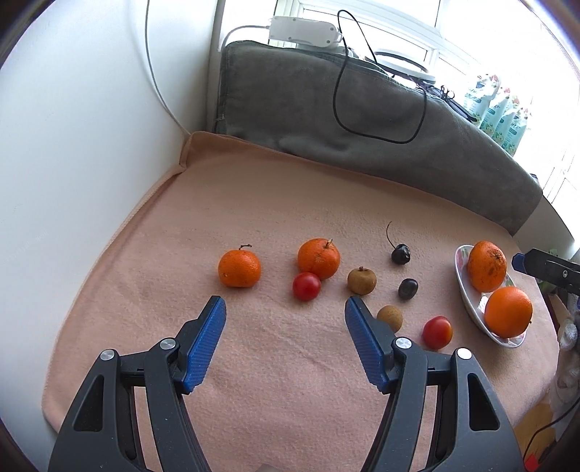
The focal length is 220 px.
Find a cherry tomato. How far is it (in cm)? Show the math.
Location: (307, 282)
Edge pixels: (292, 286), (320, 286)
Size in the image = 320 - 292 = 28 px
Real size ≈ 2.5 cm
Distance from the camera = focal length · real size / size in the image = 220 · 2.5 / 28 = 19.6 cm
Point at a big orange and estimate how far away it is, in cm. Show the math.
Location: (319, 256)
Edge pixels: (299, 248), (339, 265)
Size in the image = √((339 - 299)² + (265 - 248)²) = 43 px
Real size ≈ 4.0 cm
Distance from the camera = focal length · real size / size in the image = 220 · 4.0 / 43 = 20.5 cm
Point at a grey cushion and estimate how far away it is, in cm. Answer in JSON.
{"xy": [274, 102], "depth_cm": 31.1}
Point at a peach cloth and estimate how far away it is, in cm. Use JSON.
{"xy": [286, 397], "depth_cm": 13.2}
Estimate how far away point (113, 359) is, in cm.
5.8
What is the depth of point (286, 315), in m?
0.181
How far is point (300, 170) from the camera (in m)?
0.350
